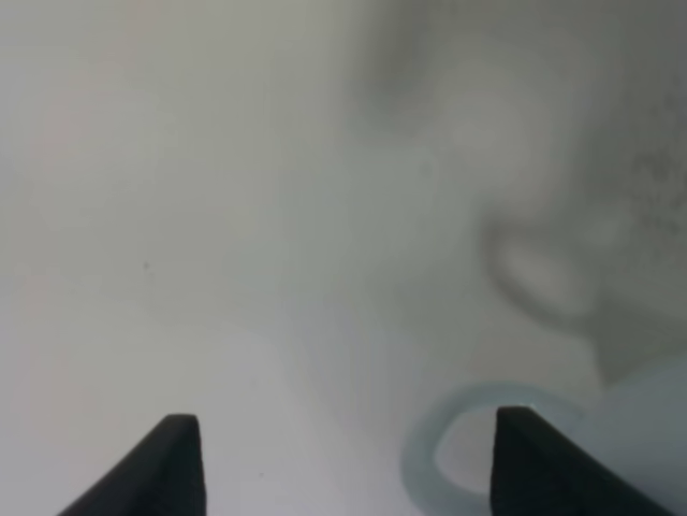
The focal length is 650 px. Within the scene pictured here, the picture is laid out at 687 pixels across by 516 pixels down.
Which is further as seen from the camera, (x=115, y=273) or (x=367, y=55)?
(x=115, y=273)

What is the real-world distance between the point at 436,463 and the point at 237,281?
0.286 feet

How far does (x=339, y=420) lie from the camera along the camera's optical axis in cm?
21.7

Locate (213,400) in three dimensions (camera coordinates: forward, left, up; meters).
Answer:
(0.241, 0.048, -0.054)

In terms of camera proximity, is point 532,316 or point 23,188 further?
point 23,188

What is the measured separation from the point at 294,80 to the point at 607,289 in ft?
0.337

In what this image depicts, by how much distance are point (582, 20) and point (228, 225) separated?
0.120 meters

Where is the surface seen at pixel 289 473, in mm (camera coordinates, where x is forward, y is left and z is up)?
(235, 19, -78)

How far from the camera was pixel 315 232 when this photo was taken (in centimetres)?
20.0

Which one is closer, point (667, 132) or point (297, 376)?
point (667, 132)

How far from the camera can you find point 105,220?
0.237 m

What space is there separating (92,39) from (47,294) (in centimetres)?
10.5

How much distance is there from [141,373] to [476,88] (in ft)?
0.549

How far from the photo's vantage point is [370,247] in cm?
19.2

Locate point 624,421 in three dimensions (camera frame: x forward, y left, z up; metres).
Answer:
(0.178, -0.076, -0.045)

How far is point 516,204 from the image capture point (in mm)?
171

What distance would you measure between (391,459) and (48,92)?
0.171 m

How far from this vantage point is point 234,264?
8.56 inches

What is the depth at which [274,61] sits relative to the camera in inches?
7.43

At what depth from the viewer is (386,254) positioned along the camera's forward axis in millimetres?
191

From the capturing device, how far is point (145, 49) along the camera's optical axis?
0.206 m
